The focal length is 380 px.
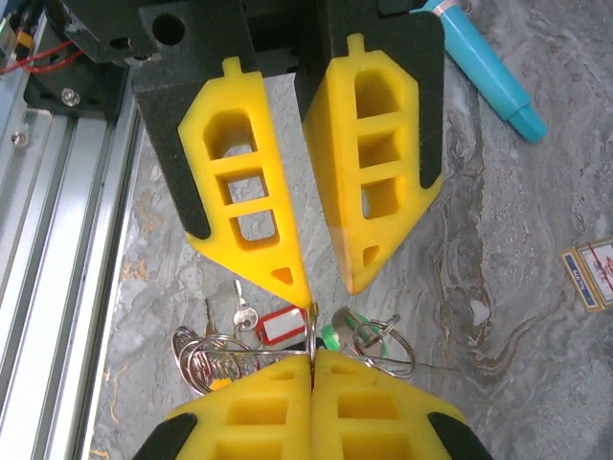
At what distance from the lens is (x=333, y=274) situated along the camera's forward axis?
30.4 cm

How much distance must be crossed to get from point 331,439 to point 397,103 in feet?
0.231

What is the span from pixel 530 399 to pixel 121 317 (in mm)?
323

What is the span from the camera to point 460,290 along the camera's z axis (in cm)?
32.2

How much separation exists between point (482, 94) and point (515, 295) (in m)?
0.218

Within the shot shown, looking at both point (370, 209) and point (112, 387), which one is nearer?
point (370, 209)

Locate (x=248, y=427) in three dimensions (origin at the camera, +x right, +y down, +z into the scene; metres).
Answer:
(-0.010, 0.032, 0.060)

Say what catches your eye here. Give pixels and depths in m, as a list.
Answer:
- keys [277, 328]: 0.280 m

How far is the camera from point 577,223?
1.228ft

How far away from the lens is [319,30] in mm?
85

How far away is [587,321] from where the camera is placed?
336 millimetres

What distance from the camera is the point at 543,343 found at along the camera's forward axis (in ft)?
1.050

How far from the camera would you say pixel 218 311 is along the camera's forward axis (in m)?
0.276

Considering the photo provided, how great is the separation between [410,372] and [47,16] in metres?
0.419

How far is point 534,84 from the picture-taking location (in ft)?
1.424

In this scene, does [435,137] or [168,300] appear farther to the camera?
[168,300]

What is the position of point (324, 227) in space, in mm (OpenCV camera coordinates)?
(14, -2, 317)

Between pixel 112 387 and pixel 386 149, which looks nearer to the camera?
pixel 386 149
